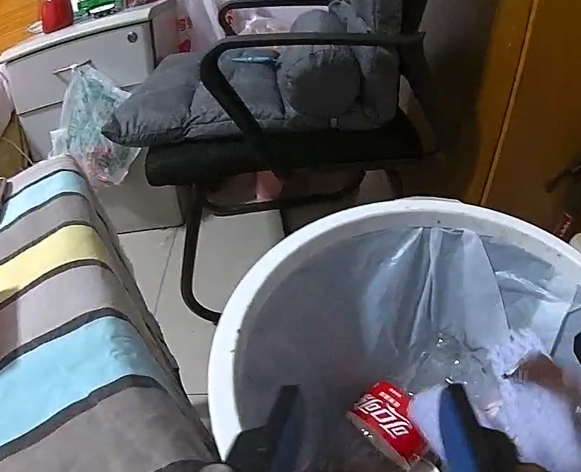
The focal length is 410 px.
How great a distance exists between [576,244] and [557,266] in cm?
54.1

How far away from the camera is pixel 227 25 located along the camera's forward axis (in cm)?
84.5

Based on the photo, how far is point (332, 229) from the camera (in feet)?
0.810

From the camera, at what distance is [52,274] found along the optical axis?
0.766 ft

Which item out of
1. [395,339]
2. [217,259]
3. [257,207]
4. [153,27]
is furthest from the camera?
[257,207]

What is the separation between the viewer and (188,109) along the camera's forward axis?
579mm

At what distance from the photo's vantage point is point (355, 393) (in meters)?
0.268

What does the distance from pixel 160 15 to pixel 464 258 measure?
0.867 meters

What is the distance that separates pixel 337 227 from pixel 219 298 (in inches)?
26.77

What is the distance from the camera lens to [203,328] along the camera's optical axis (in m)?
0.839

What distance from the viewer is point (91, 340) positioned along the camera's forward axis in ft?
0.634

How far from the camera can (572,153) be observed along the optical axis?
22.37 inches

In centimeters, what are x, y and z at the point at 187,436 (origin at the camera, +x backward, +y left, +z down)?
(-16.3, 4.9, 8.6)

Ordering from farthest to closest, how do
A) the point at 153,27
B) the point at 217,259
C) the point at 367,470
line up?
the point at 217,259 > the point at 153,27 > the point at 367,470

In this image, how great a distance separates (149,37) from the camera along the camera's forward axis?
76.9 cm

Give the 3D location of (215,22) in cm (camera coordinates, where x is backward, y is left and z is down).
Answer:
(-97.8, 21.9, -56.6)

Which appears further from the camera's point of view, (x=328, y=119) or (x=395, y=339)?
(x=328, y=119)

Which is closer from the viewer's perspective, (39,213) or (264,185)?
(39,213)

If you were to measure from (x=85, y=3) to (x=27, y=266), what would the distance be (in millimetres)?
923

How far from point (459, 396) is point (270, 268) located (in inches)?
5.47

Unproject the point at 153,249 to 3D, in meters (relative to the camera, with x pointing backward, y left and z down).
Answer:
(-1.031, 0.358, 0.027)

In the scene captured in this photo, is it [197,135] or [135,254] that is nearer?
[197,135]

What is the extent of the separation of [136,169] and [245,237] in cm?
32.6
